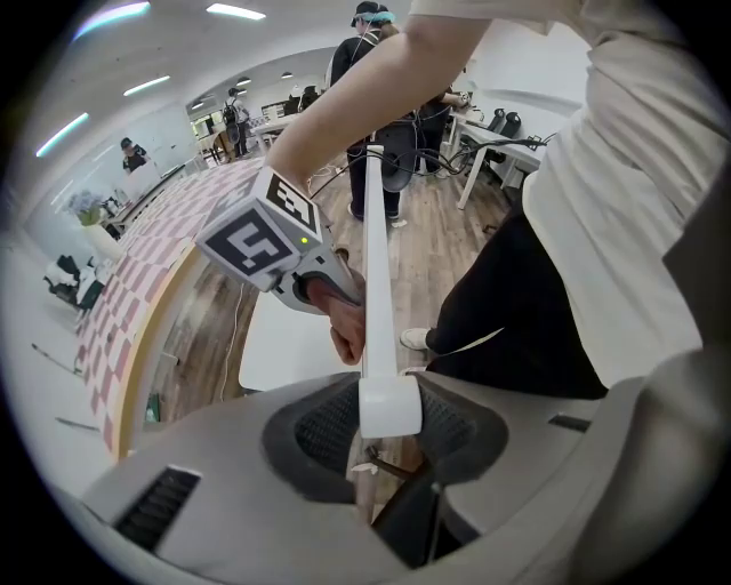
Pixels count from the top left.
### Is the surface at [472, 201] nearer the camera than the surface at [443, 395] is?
no

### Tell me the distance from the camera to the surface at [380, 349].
about 10.9 cm

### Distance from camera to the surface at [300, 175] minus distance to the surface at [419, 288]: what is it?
about -94.8 cm

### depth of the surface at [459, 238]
about 137.3 cm

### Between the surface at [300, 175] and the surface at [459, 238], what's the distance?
about 149.6 cm

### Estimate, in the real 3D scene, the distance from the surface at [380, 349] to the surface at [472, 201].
about 222.8 cm

